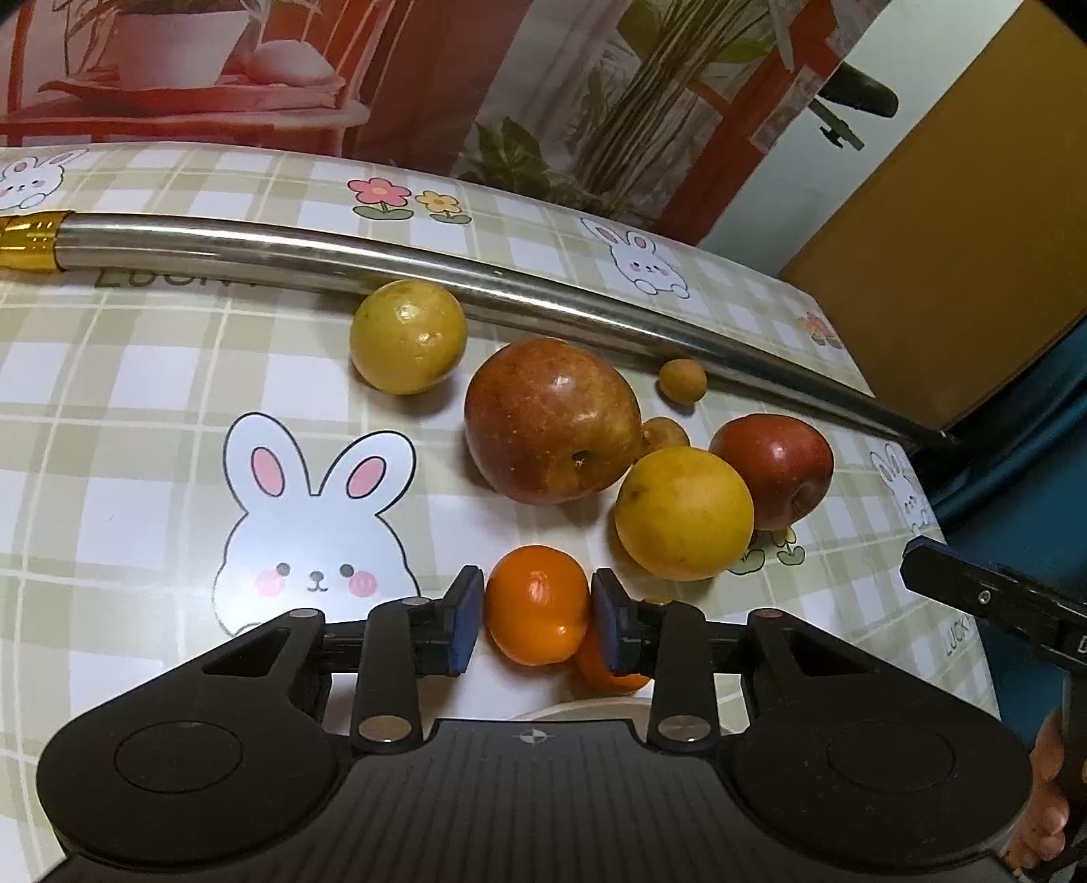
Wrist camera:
1. Check whether the yellow-green fruit located at (408, 337) measures more than 3 cm from side to side. Answer yes or no.
Yes
2. Give me the range from the camera to the small orange located at (537, 598). In cm, please. A rough figure will do.
Around 14 cm
3. I want the one farther from the camera, the long metal pole located at (476, 276) or the large reddish apple located at (554, 422).
The long metal pole
